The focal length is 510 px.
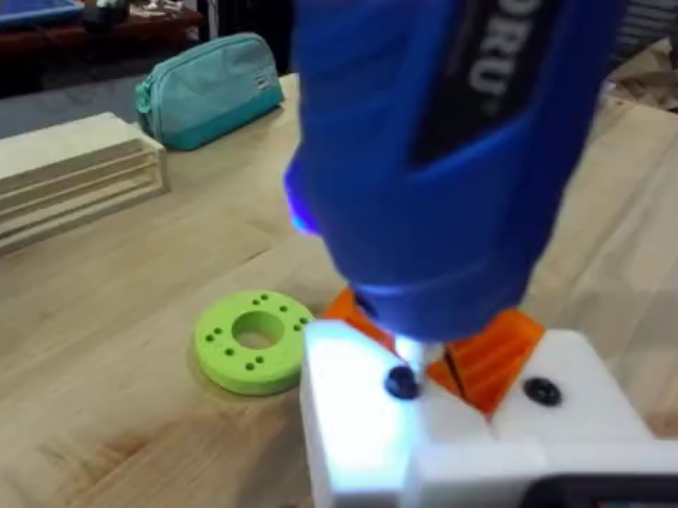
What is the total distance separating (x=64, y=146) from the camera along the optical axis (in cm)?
48.4

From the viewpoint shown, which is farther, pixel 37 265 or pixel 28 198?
pixel 28 198

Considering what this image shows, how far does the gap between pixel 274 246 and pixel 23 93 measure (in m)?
1.26

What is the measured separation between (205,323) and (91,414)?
0.09 metres

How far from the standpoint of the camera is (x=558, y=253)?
1.693ft

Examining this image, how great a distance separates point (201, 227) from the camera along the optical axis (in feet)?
1.60

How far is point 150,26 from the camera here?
139.3 cm

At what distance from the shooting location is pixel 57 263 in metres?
0.42

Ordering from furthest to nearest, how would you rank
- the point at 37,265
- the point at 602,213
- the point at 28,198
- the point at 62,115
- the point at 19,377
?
the point at 62,115
the point at 602,213
the point at 28,198
the point at 37,265
the point at 19,377

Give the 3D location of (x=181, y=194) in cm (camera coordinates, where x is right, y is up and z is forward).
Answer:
(-16.7, 6.4, 53.3)

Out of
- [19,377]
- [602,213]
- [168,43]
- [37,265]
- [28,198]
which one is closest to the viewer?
[19,377]

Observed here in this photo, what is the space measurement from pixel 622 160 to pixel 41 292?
0.69 meters

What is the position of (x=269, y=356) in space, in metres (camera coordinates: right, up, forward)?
(-0.048, -0.069, 0.345)

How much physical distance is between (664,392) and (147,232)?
1.438ft

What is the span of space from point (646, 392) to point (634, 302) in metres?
0.11

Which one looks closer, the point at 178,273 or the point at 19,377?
the point at 19,377

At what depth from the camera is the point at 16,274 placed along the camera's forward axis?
40.8cm

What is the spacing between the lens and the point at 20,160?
0.45 m

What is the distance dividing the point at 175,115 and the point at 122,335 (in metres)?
0.31

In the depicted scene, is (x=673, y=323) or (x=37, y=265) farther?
(x=673, y=323)

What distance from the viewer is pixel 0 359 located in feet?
1.11

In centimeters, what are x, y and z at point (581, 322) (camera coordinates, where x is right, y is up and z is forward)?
(19.7, -5.6, 43.9)

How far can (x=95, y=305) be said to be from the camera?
1.280 feet
